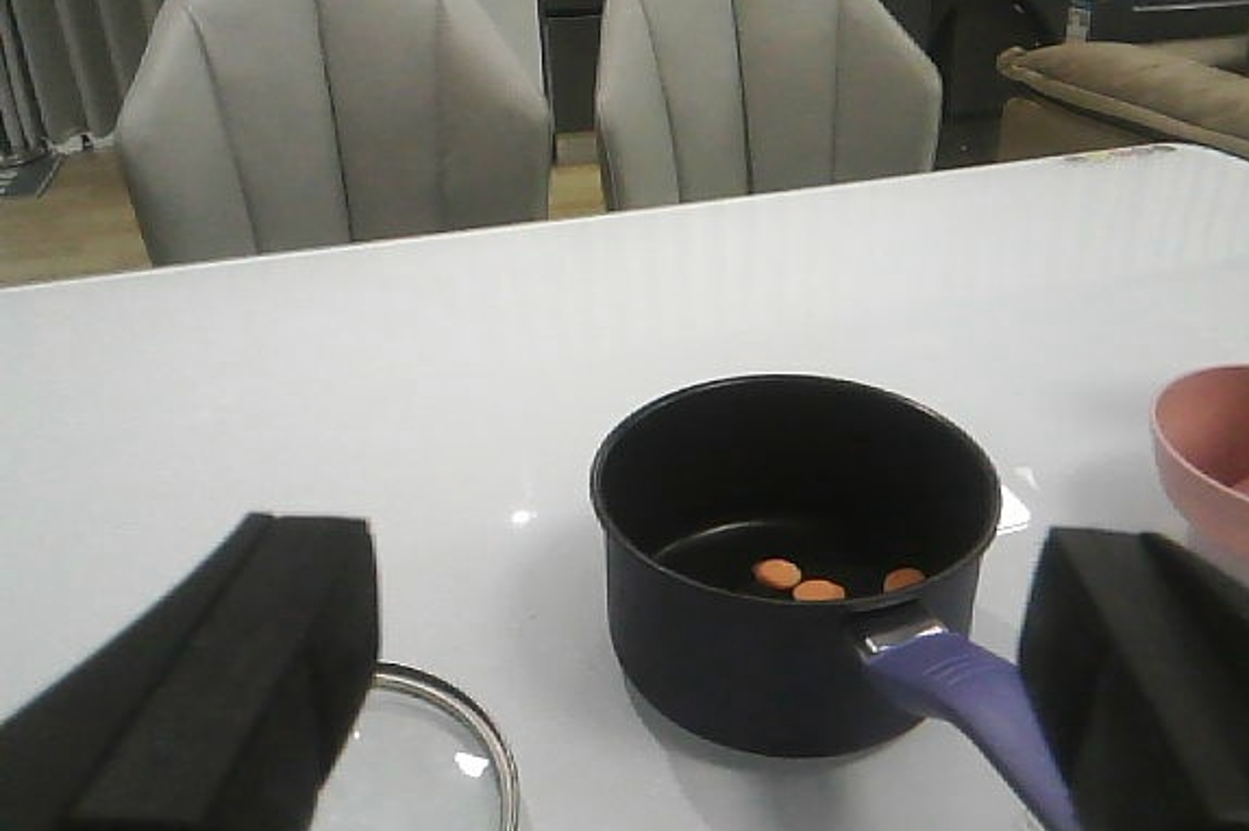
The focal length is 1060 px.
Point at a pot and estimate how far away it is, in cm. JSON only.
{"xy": [834, 477], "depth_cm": 52.6}
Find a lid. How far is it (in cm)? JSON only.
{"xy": [414, 829], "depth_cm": 39.8}
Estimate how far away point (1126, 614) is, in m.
0.09
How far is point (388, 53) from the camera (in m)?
1.33
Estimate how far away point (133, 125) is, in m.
1.17
